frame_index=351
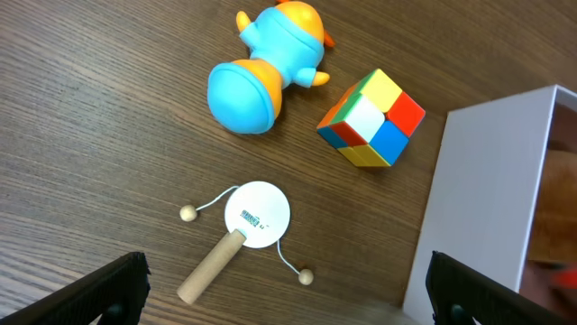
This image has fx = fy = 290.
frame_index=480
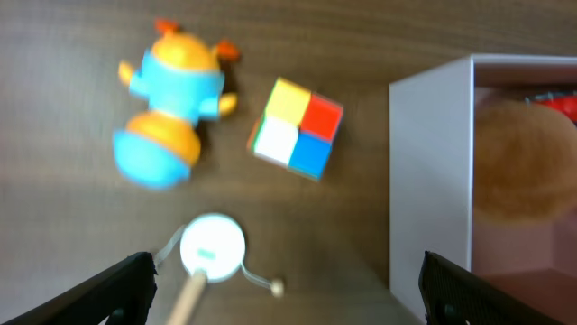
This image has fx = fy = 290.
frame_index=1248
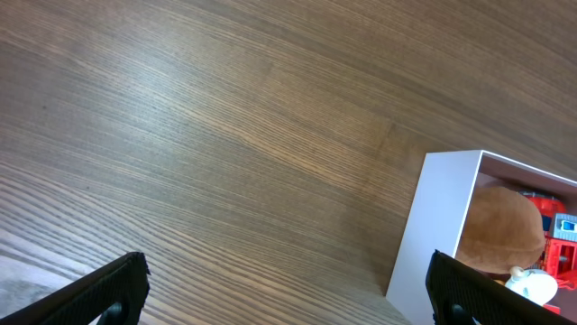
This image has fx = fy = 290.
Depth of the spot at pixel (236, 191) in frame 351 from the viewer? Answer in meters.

0.217

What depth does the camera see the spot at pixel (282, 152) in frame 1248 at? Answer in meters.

0.347

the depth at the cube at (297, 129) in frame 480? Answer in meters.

0.195

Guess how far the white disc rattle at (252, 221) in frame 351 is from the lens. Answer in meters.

0.219

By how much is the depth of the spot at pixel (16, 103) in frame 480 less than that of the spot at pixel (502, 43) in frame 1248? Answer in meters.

0.181

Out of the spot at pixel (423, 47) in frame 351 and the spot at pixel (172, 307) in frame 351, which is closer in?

spot at pixel (172, 307) in frame 351

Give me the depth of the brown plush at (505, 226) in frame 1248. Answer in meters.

0.296

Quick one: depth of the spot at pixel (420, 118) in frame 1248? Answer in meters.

0.371

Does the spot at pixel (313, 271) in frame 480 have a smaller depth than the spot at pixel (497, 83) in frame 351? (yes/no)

yes

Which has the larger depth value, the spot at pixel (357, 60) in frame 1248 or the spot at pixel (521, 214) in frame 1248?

spot at pixel (357, 60) in frame 1248

